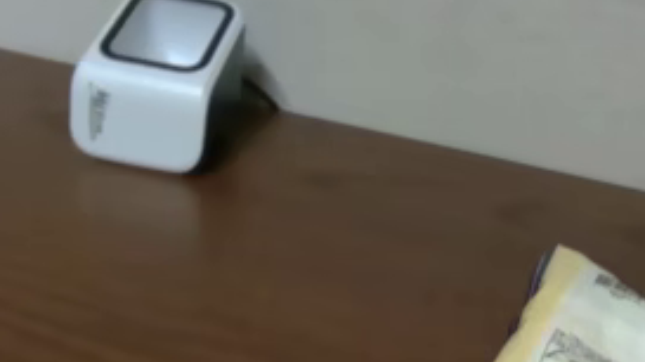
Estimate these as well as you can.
### Could you check if the spot at (223, 136) is closer to the camera than 100 cm?
yep

### hey which is further back, the spot at (12, 112) or the spot at (308, 315)
The spot at (12, 112) is the farther one.

### Distance of the spot at (251, 209) from the lens?
49.1 cm or so.

### Is it the case that the spot at (393, 13) is closer to the camera than the spot at (114, 296)?
nope

### From the viewpoint of this shot, is the spot at (31, 353) under 80 cm away?
yep

### Give the 3D distance separating the spot at (251, 209) and the spot at (12, 112).
Straight line: 20.5 cm.

